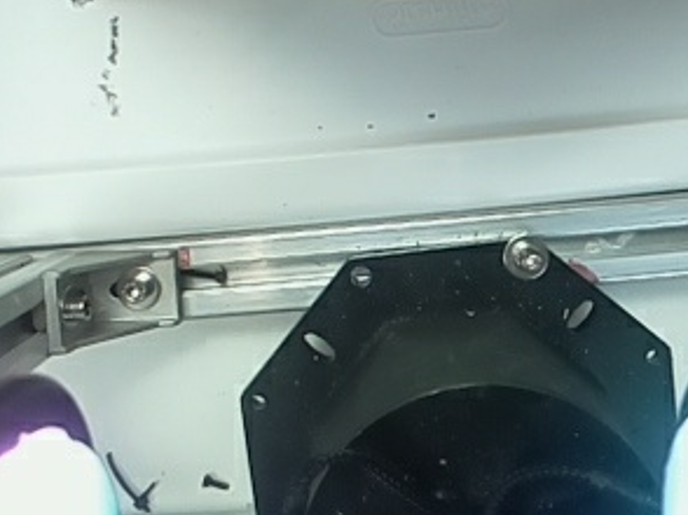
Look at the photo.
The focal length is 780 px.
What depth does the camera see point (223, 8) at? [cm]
28.3 cm
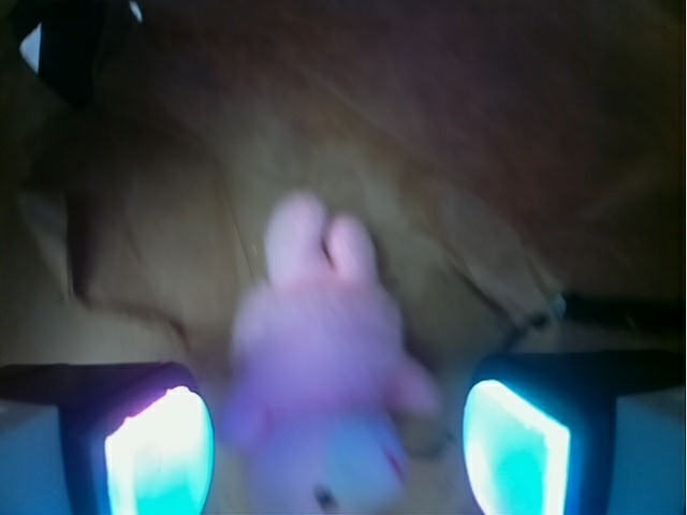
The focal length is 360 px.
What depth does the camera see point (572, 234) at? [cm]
9.9 cm
